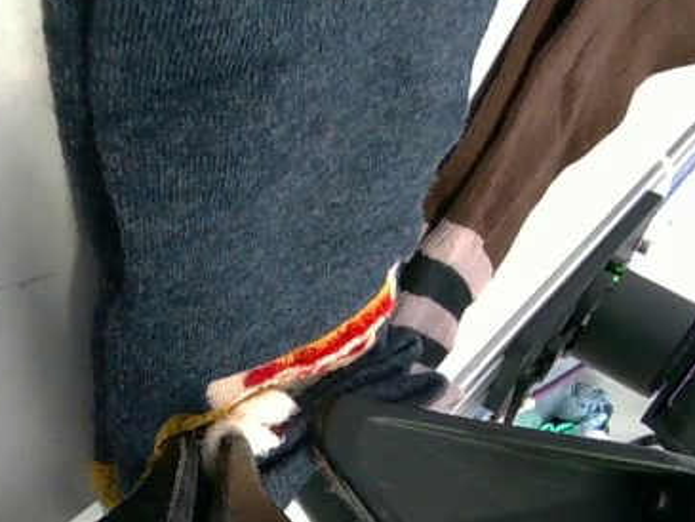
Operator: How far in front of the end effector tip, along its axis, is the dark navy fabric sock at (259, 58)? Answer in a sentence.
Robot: Along the gripper's pointing direction, the dark navy fabric sock at (259, 58) lies ahead of the fingertips by 1.1 centimeters.
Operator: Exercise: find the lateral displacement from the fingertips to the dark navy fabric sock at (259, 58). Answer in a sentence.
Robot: With respect to the gripper tips, the lateral displacement of the dark navy fabric sock at (259, 58) is 0.8 centimeters right.
